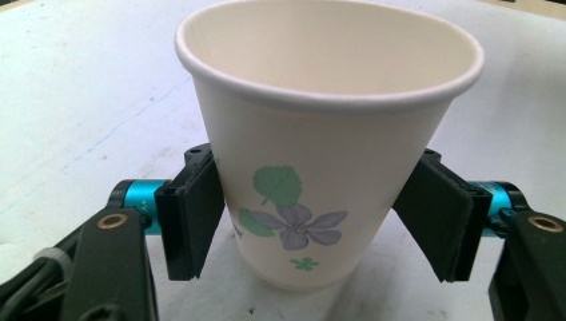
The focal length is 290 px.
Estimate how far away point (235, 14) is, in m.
0.080
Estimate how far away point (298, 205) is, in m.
0.064
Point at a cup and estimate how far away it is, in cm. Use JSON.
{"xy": [331, 78], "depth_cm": 9.4}
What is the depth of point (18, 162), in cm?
14.6
